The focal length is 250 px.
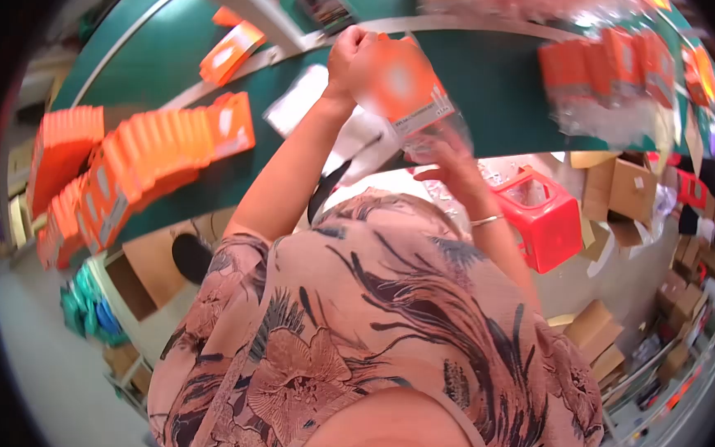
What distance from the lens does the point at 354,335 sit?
16.8 cm

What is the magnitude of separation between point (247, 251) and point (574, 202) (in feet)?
4.049

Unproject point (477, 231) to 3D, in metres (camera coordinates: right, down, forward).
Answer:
(0.192, 0.011, 0.375)

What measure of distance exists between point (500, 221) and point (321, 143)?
288 mm

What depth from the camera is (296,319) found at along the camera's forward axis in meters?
0.158

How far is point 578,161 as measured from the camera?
46.69 inches

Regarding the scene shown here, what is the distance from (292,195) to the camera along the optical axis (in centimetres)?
30.6

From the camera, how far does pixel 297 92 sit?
46.4cm

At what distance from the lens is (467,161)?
35.0cm

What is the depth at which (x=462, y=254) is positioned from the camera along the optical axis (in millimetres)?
226

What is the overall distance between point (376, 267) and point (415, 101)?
0.754 ft

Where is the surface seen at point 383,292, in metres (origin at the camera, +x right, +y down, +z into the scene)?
(0.021, 0.057, 0.205)

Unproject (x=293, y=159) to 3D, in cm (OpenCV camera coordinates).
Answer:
(-7.8, -7.8, 29.4)

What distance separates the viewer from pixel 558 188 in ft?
3.477

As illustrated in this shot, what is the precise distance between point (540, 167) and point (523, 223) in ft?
2.310

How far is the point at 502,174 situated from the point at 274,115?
4.421 ft

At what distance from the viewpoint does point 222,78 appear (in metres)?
0.447

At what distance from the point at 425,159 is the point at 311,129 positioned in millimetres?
179
